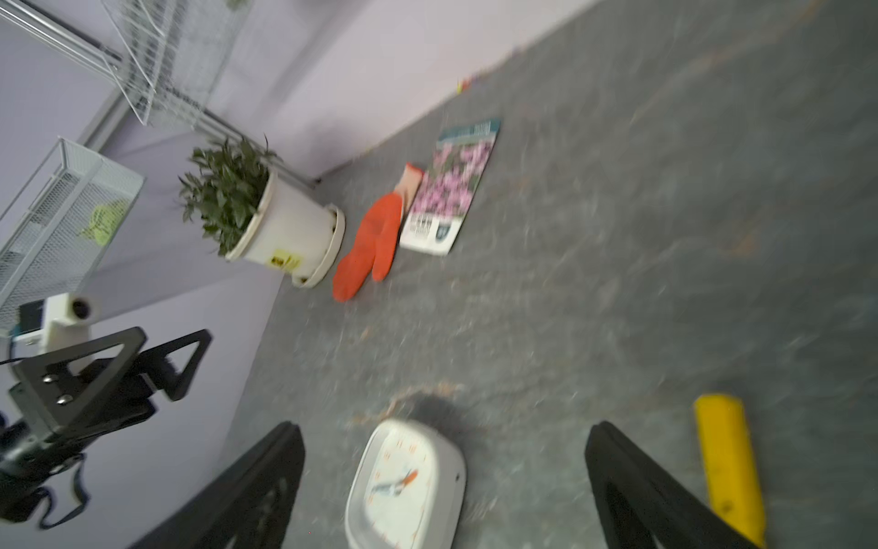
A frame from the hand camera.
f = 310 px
Q: To center the gripper on the alarm at (x=409, y=481), go left or right?
A: left
Q: Would moving the gripper 20 cm in its pointing direction leave it still before the alarm at (x=409, y=481)? Yes or no?
A: no
Q: Tell me whether the hand should shift up or down, as the wrist camera sees it, to point at the alarm at (x=409, y=481).
A: down
